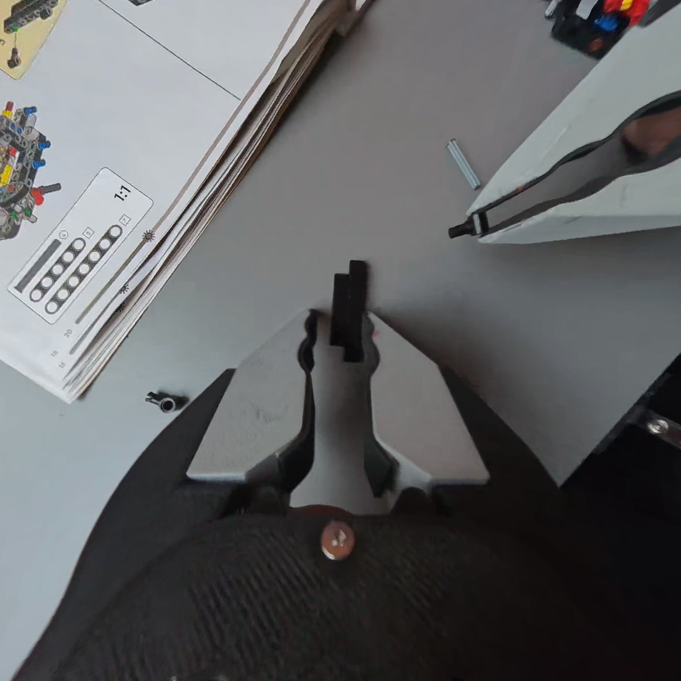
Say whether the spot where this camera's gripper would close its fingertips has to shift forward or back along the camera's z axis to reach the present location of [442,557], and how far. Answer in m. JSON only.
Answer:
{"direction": "back", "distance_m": 0.105}

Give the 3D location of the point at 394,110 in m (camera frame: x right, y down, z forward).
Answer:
(0.032, -0.136, 0.170)

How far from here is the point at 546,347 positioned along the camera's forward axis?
0.531ft

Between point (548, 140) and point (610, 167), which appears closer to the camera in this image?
point (548, 140)

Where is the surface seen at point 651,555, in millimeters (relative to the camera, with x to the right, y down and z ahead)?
(202, 140, 186)

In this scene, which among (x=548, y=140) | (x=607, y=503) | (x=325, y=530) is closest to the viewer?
(x=325, y=530)

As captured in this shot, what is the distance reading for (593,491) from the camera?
0.645ft

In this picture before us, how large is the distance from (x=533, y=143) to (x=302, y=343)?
0.11m

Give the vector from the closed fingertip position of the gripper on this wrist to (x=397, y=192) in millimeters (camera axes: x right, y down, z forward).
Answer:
(33, -70, 13)

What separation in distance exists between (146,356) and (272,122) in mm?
143

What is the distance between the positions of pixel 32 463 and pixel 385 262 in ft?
0.67

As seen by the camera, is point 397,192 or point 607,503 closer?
point 397,192

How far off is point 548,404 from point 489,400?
3.4 cm

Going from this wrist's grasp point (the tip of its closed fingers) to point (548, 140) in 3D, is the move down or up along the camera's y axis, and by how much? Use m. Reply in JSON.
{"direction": "up", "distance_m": 0.055}

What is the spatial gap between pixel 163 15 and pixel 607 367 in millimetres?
302

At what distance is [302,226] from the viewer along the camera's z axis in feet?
0.52

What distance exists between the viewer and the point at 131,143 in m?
0.15

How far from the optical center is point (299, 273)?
0.514ft

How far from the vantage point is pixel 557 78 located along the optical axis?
0.18 metres

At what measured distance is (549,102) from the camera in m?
0.18

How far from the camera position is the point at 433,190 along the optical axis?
167 mm

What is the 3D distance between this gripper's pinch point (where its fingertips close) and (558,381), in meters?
0.13

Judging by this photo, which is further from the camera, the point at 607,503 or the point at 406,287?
the point at 607,503

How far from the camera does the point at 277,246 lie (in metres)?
0.16

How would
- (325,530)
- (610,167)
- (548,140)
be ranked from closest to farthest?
(325,530) < (548,140) < (610,167)

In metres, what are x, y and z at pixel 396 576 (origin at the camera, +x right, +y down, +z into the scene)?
(0.009, 0.038, 0.046)

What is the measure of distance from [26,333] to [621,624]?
1.294 feet
